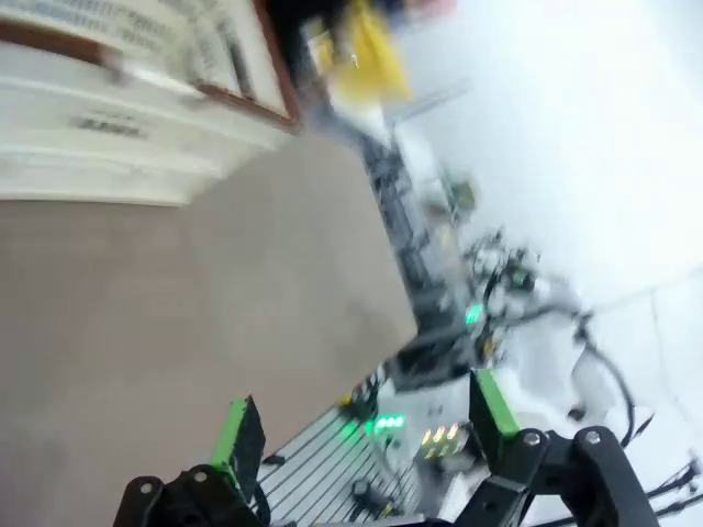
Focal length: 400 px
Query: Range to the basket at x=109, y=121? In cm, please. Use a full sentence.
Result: The distance from the camera to the basket at x=109, y=121 is 25.5 centimeters.
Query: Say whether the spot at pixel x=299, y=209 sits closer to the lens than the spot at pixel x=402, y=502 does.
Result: yes
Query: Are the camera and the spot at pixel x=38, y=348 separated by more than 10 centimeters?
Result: yes
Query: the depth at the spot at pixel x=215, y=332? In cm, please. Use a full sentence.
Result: In camera coordinates, the spot at pixel x=215, y=332 has a depth of 48.3 centimeters.
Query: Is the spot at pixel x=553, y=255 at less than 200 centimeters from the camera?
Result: no
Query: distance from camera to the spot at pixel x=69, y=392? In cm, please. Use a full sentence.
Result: The camera sees the spot at pixel x=69, y=392 at a depth of 28.4 centimeters.
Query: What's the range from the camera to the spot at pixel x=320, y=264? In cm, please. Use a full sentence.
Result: The spot at pixel x=320, y=264 sits 78.2 centimeters from the camera.
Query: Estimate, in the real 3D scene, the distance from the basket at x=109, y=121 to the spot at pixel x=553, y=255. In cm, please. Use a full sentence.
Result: The basket at x=109, y=121 and the spot at pixel x=553, y=255 sit about 377.5 centimeters from each other.
